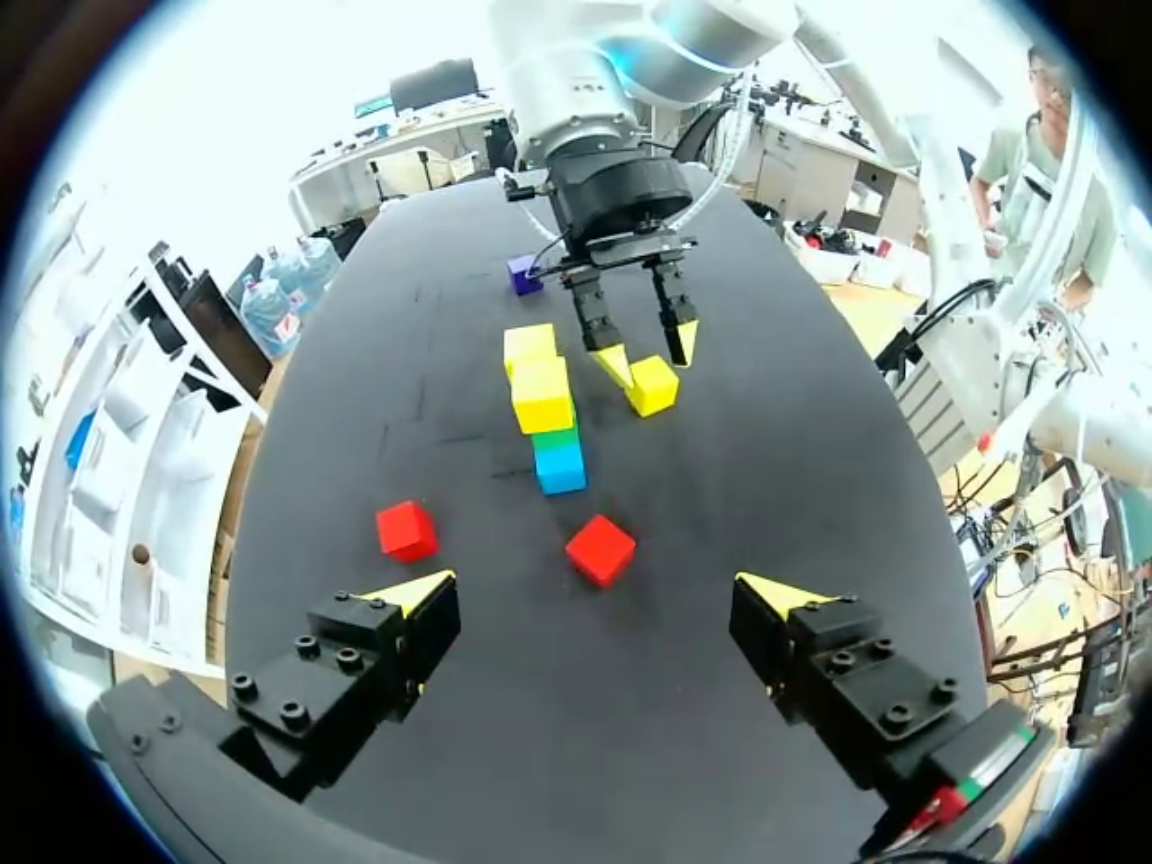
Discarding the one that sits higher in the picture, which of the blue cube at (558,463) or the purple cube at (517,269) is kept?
the blue cube

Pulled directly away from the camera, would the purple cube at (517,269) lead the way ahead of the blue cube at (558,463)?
yes

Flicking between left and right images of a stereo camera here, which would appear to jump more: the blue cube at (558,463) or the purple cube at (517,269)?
the blue cube

